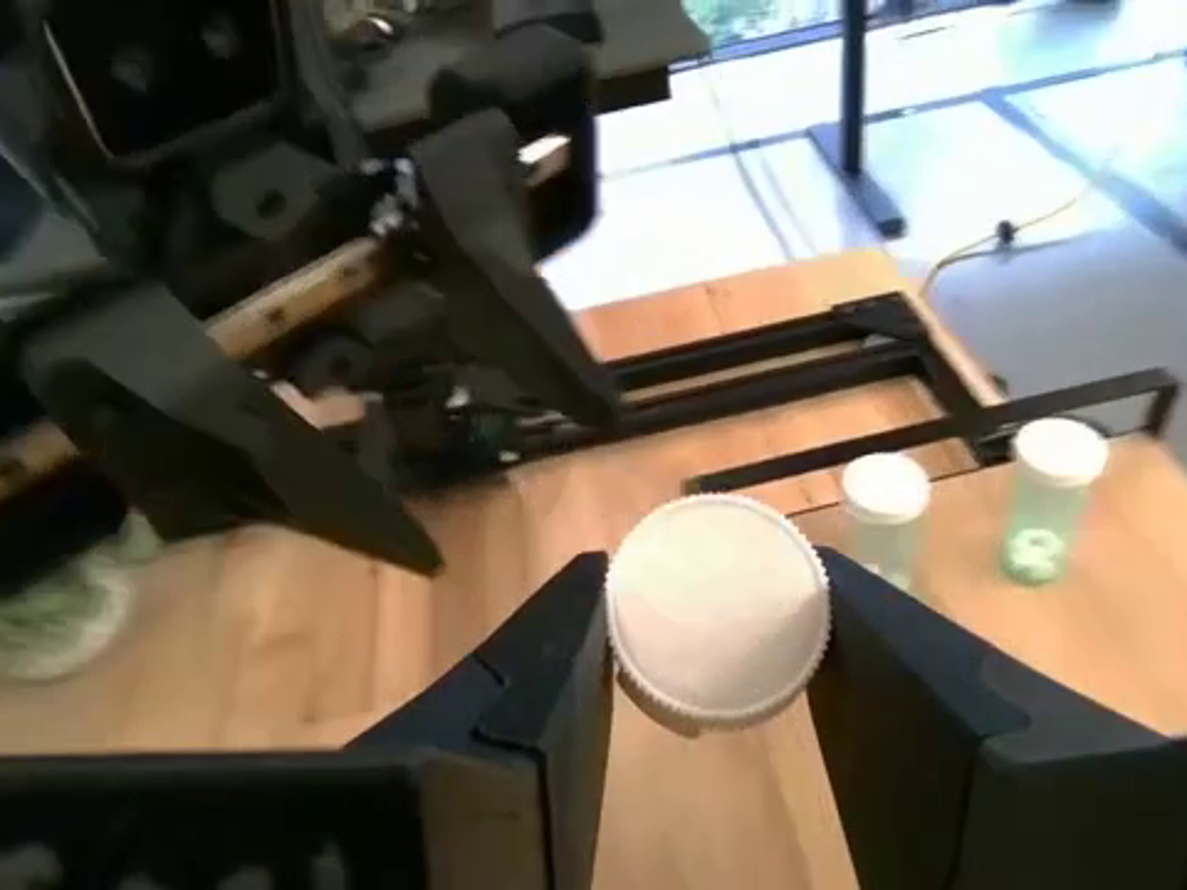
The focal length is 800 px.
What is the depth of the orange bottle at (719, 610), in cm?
9.2
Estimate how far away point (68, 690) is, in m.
0.511
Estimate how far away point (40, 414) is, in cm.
16.7
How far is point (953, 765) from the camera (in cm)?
6.3
